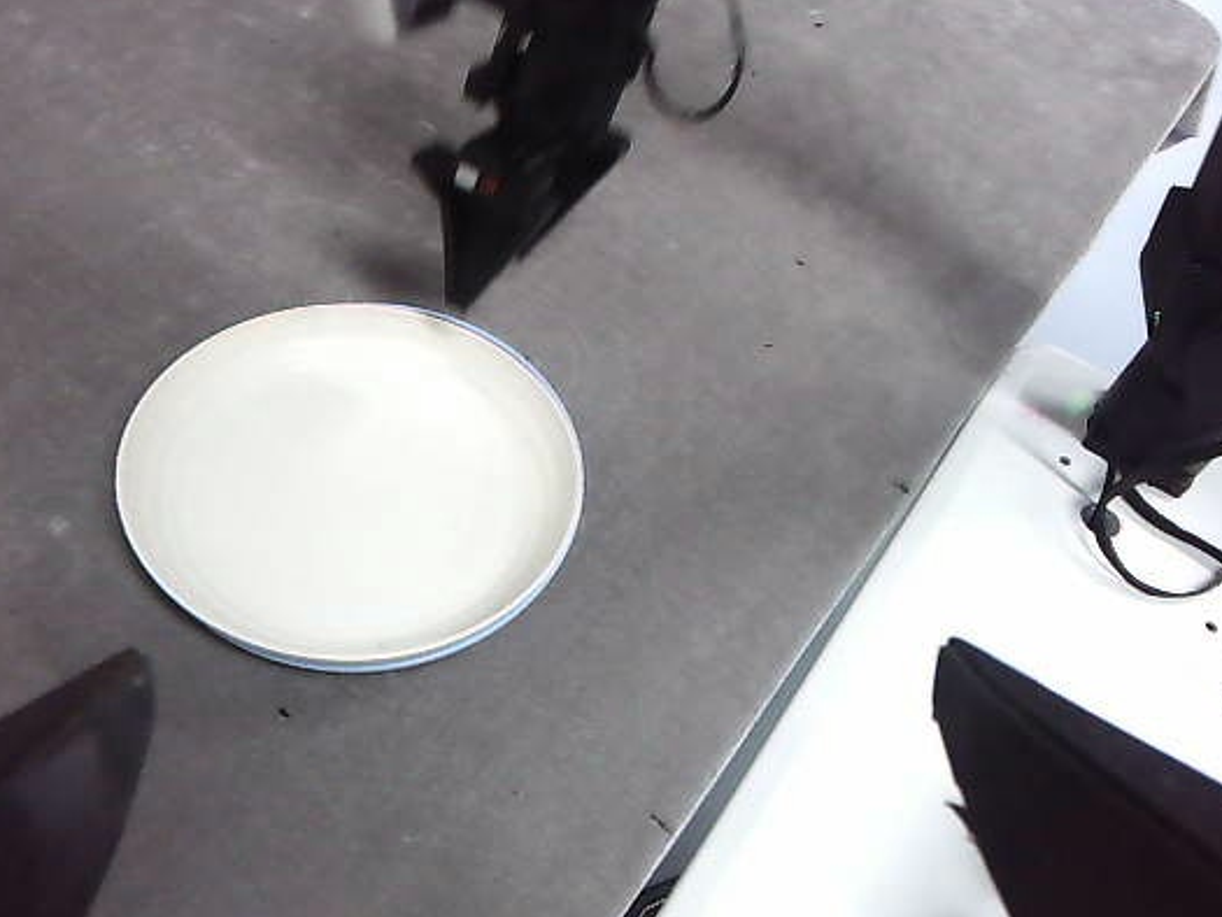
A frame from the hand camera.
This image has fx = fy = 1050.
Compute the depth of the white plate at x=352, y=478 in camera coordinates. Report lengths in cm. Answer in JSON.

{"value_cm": 50.2}

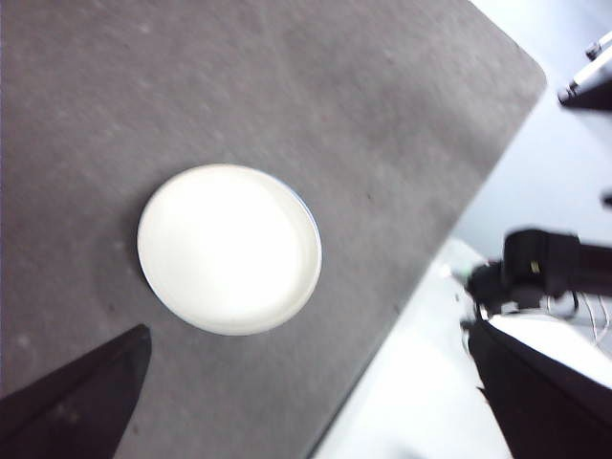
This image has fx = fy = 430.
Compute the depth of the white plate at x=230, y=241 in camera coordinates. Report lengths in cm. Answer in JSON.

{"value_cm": 50.4}

